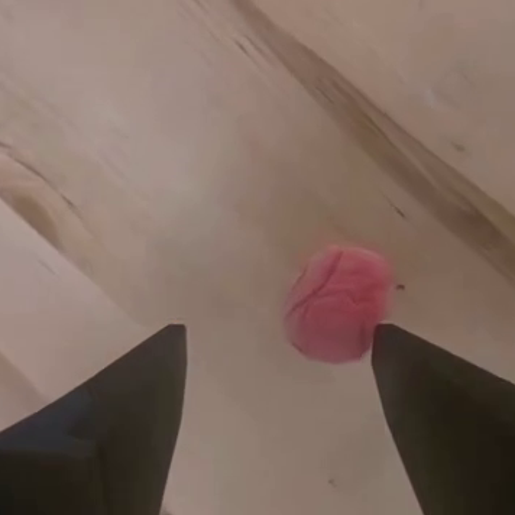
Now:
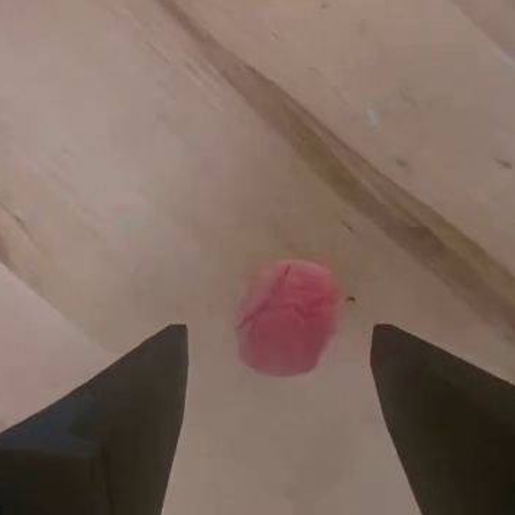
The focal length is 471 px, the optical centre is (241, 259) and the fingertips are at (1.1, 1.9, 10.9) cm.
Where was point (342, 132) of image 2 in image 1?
[397, 114]
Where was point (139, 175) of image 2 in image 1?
[190, 160]
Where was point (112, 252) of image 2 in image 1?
[161, 237]
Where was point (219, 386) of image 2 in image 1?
[264, 372]
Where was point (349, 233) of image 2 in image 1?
[401, 219]
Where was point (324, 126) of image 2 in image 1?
[379, 108]
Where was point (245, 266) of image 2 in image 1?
[295, 252]
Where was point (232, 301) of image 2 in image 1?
[281, 287]
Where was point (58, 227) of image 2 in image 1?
[108, 211]
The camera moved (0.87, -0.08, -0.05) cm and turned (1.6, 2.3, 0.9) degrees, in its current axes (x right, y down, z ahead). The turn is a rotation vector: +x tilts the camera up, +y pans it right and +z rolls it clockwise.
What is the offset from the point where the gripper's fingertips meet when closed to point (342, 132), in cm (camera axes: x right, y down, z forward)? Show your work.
In image 1: (397, 114)
Lens distortion: small
Without the rotation = (397, 114) rotated by (-1.6, -2.3, -0.9) degrees = (373, 128)
Parallax in x = 373 − 342 = 31 px
Pixels from centre = 373 − 241 = 132 px
Depth = (focal length × move right − pixels from centre × move ahead) ÷ parallax = (471 × 0.87 − 132 × (-0.05)) ÷ 31 = (409.77 − (-6.6)) ÷ 31 = 416.37 ÷ 31 = 13.4 cm
Right of the camera = (x − centre x) × depth ÷ focal length = (342 − 241) × 13.4 ÷ 471 = 2.9 cm
Down from the camera = (y − centre y) × depth ÷ focal length = (132 − 259) × 13.4 ÷ 471 = -3.6 cm
From the fingertips = (right, down, depth) − fingertips = (2.9, -3.6, 13.4) − (1.1, 1.9, 10.9) = (1.8, -5.5, 2.5) cm
Between the fingers? no
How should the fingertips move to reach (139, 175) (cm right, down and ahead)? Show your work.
In image 1: (190, 160)
Lens distortion: small
Without the rotation = (190, 160) rotated by (-1.6, -2.3, -0.9) degrees = (170, 174)
Parallax in x = 170 − 139 = 31 px
Pixels from centre = 170 − 241 = -71 px
Depth = (focal length × move right − pixels from centre × move ahead) ÷ parallax = (471 × 0.87 − (-71) × (-0.05)) ÷ 31 = (409.77 − 3.55) ÷ 31 = 406.22 ÷ 31 = 13.1 cm
Right of the camera = (x − centre x) × depth ÷ focal length = (139 − 241) × 13.1 ÷ 471 = -2.8 cm
Down from the camera = (y − centre y) × depth ÷ focal length = (175 − 259) × 13.1 ÷ 471 = -2.3 cm
From the fingertips = (right, down, depth) − fingertips = (-2.8, -2.3, 13.1) − (1.1, 1.9, 10.9) = (-3.9, -4.2, 2.2) cm
Between the fingers? no
